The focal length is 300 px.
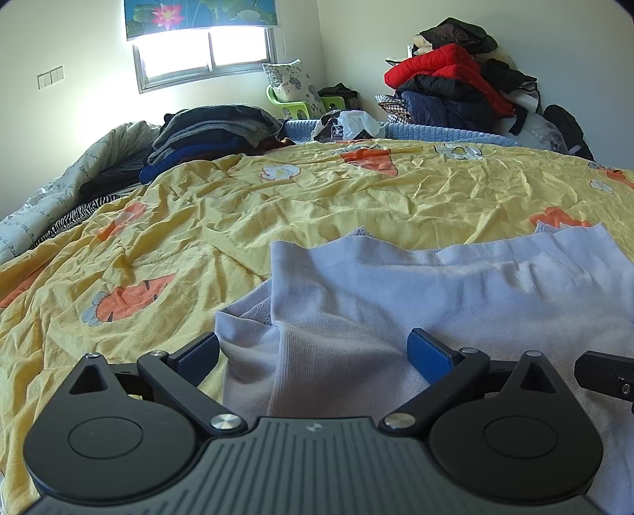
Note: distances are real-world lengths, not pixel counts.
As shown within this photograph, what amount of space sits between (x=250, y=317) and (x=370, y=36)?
8.524ft

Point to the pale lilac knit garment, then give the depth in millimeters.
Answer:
(416, 300), 170 millimeters

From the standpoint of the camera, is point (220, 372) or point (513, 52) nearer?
point (220, 372)

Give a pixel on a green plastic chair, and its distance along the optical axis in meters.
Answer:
[293,105], 1.788 meters

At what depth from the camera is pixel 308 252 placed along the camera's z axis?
21.2cm

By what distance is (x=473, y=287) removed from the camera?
0.162 m

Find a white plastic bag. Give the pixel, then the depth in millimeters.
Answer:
(349, 123), 678 millimeters

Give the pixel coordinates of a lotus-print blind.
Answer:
(197,15)

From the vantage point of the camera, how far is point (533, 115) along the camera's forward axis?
44.64 inches

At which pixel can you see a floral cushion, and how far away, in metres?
(291,81), 1.798 metres

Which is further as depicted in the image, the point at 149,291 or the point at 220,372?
the point at 149,291

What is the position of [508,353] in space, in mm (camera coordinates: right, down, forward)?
(104, 48, 129)

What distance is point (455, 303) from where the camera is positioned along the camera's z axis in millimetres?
161

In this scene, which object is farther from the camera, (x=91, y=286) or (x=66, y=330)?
(x=91, y=286)

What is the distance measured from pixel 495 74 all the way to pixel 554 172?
122.9 centimetres

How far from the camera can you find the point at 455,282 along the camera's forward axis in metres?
0.166

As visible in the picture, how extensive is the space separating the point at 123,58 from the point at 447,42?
6.304 feet

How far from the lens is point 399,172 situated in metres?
0.401

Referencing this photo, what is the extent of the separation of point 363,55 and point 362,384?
265.7 centimetres

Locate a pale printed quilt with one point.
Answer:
(59, 185)

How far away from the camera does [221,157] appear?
0.543 meters

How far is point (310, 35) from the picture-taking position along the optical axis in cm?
212.6

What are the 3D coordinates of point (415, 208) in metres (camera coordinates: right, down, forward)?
(0.108, -0.059, 0.300)
